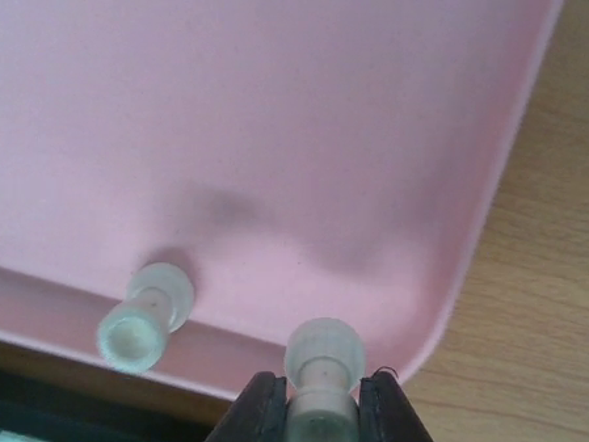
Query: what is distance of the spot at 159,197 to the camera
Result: About 129mm.
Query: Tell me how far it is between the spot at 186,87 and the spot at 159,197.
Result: About 28mm.
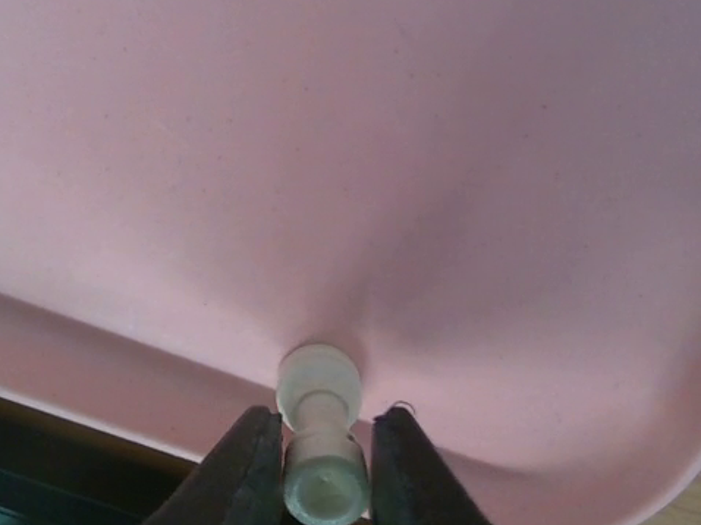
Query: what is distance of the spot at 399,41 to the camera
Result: About 94mm.
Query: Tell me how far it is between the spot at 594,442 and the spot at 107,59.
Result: About 117mm.
